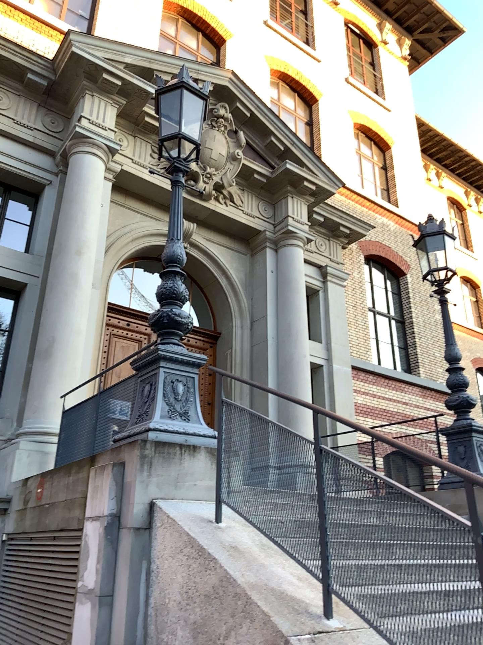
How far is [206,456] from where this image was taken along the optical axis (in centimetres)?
389

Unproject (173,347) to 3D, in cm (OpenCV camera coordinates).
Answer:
(-55, 26, 436)

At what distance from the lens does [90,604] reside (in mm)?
3334

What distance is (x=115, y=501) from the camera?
3553 millimetres

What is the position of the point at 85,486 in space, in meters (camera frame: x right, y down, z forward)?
(-1.11, 1.22, 3.82)

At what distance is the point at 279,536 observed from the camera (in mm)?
2955

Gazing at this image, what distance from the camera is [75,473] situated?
4.12 metres

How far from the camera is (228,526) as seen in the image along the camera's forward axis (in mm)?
3322

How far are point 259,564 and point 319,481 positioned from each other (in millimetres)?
596

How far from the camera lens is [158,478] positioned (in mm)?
3607

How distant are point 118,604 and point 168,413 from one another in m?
1.30

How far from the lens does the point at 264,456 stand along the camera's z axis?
10.5ft

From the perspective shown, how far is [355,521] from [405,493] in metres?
0.36

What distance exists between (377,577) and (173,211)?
139 inches

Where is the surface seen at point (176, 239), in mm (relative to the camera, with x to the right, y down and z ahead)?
(-585, -692, 4852)

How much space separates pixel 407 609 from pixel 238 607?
861 mm

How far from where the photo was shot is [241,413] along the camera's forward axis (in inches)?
138
